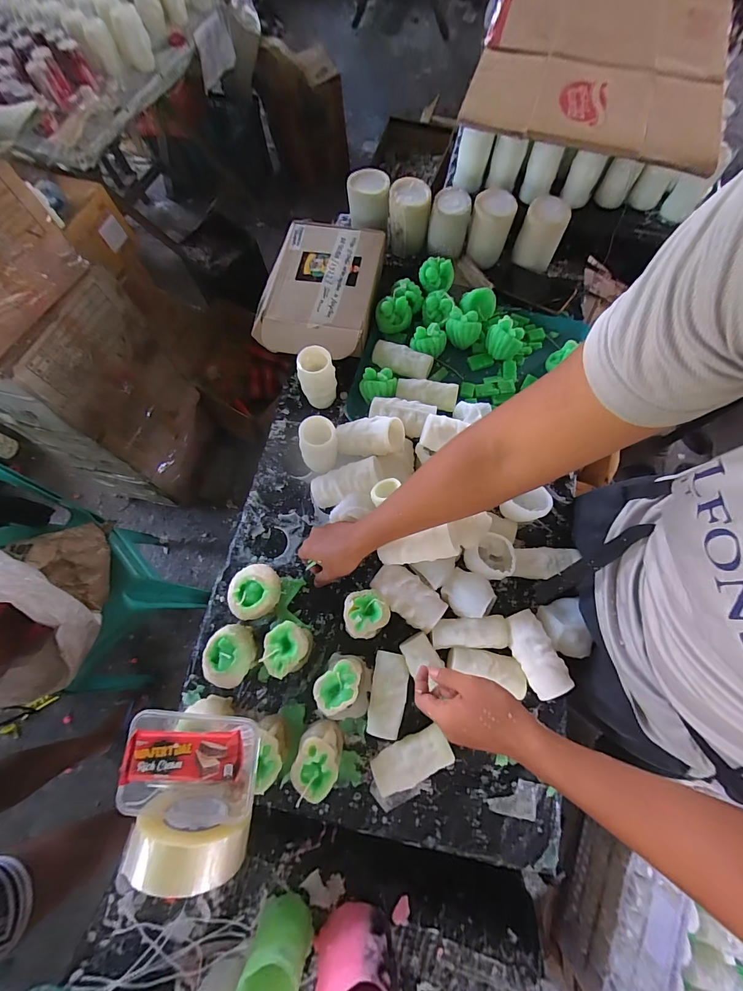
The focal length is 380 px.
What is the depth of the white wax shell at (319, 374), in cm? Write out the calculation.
Endpoints: (312, 345), (321, 410)
Actual span ~ 11.9 cm
Span in the image = sqrt((321 - 312)**2 + (410 - 345)**2) = 66 px
Depth = focal length * actual span / span in the image = 380 * 11.9 / 66 = 68.5 cm
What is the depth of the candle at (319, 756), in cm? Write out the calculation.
Endpoints: (322, 719), (310, 804)
Actual span ~ 11.9 cm
Span in the image = sqrt((322 - 310)**2 + (804 - 719)**2) = 86 px
Depth = focal length * actual span / span in the image = 380 * 11.9 / 86 = 52.6 cm
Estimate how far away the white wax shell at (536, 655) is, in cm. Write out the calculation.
Endpoints: (512, 615), (560, 697)
Actual span ~ 14.1 cm
Span in the image = sqrt((560 - 512)**2 + (697 - 615)**2) = 95 px
Depth = focal length * actual span / span in the image = 380 * 14.1 / 95 = 56.4 cm
